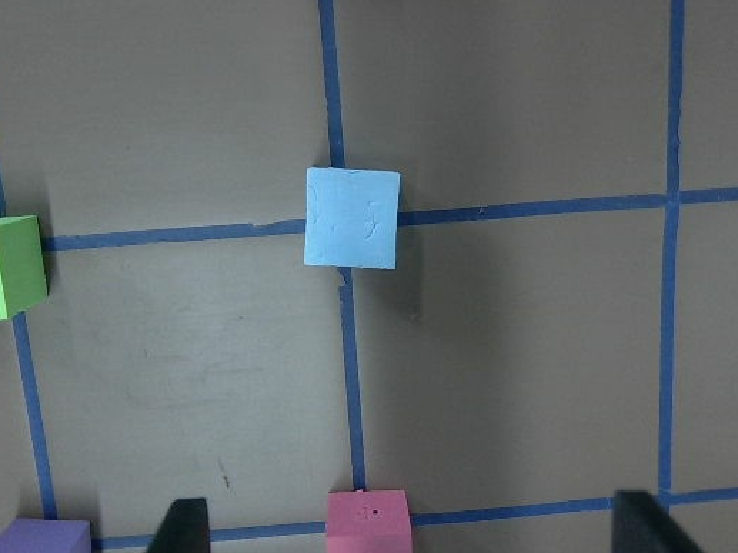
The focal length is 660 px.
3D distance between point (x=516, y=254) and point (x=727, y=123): 17cm
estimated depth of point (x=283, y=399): 50cm
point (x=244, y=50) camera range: 45cm
